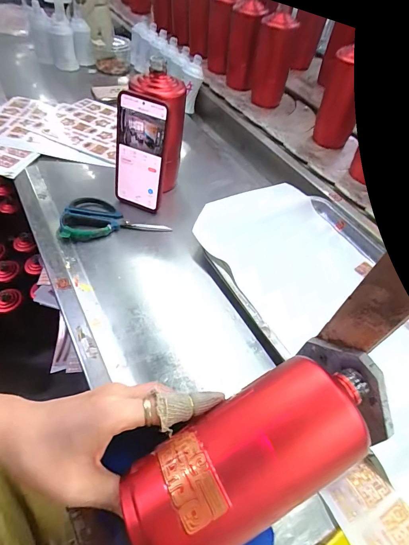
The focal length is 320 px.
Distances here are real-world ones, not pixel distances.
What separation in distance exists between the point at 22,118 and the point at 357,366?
763 mm

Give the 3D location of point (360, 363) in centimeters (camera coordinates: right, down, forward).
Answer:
(12.7, 7.4, 26.1)

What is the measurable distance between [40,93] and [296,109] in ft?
2.895

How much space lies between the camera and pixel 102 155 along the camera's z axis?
0.635 m

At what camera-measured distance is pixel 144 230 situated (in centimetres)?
51.1

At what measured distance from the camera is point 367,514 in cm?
29.9

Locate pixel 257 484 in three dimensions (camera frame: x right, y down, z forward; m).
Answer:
(0.035, 0.141, 0.213)

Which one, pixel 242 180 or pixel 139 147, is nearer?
pixel 139 147

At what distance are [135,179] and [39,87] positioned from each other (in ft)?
2.850

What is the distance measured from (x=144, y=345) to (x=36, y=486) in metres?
0.180

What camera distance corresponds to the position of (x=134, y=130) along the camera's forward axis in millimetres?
477

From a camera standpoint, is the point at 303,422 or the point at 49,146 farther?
the point at 49,146

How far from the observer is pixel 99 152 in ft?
2.107

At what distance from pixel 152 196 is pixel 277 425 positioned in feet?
1.313

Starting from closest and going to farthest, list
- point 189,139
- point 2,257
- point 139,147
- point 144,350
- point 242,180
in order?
point 144,350
point 139,147
point 242,180
point 189,139
point 2,257

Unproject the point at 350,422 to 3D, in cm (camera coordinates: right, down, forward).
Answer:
(10.5, 10.8, 22.9)

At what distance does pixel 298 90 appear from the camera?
98.7 cm

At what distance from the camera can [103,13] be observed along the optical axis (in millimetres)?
963

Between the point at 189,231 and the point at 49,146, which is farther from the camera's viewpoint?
the point at 49,146

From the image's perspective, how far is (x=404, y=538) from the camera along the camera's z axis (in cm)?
29.2

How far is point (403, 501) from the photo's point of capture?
31.1 centimetres

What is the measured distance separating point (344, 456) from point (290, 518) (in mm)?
122

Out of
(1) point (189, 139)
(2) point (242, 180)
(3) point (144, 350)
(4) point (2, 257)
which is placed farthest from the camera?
(4) point (2, 257)
